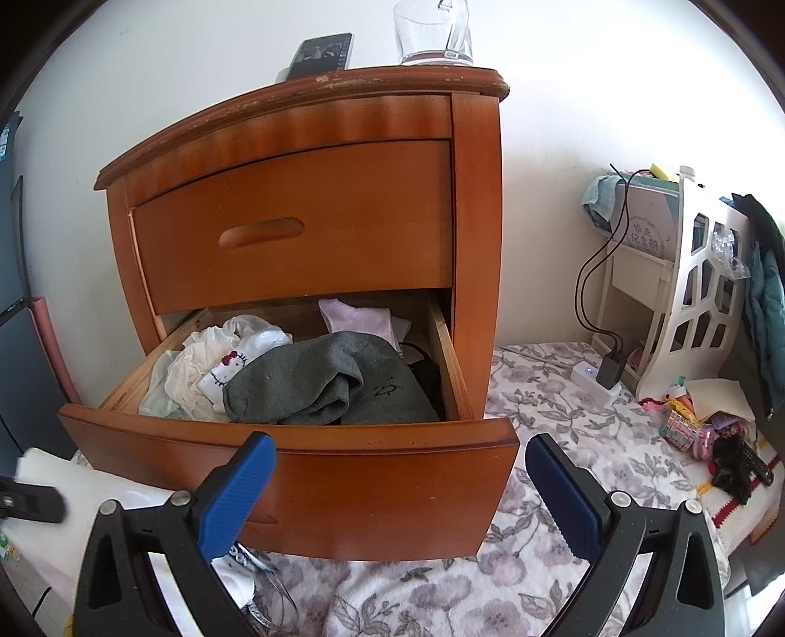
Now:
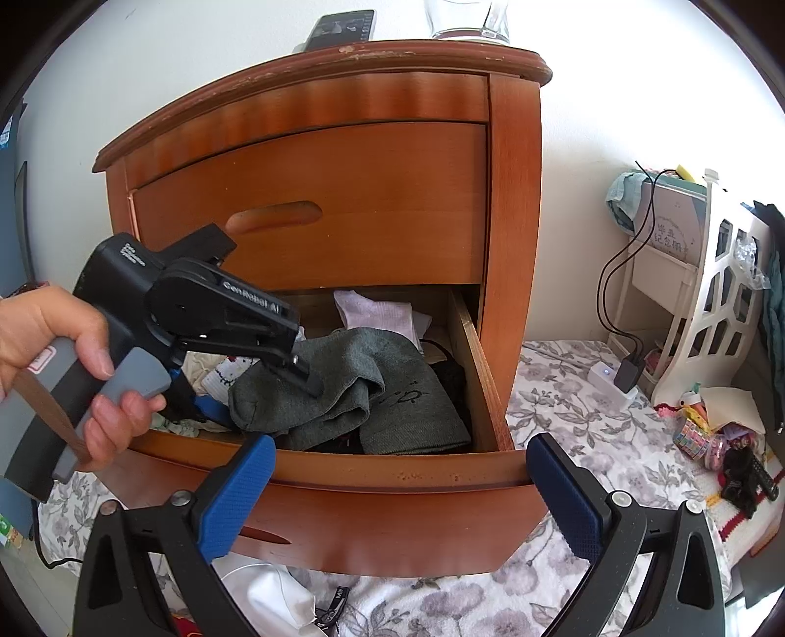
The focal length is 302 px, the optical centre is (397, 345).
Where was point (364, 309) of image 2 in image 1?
[346, 315]
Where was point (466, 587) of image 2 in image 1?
[454, 579]
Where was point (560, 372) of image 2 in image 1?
[543, 373]
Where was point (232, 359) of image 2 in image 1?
[226, 363]
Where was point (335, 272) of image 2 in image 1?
[318, 281]
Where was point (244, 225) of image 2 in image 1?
[235, 240]
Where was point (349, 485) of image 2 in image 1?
[323, 450]
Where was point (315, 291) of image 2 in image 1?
[301, 301]
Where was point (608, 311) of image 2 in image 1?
[587, 311]
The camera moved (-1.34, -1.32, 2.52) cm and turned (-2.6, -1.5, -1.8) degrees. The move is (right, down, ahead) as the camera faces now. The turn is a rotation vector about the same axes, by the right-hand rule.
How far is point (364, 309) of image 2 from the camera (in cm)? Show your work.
Same point in image 1: (346, 315)
Lens distortion: small
With the camera's turn undone = (346, 315) rotated by (2.6, 1.5, 1.8) degrees = (355, 300)
Shift in x = 355 - 364 = -9 px, too small to triangulate
Estimated depth ≈ 33.4 cm
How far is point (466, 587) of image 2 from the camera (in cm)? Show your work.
Same point in image 1: (454, 579)
Lens distortion: too large to triangulate
Estimated depth ≈ 25.5 cm
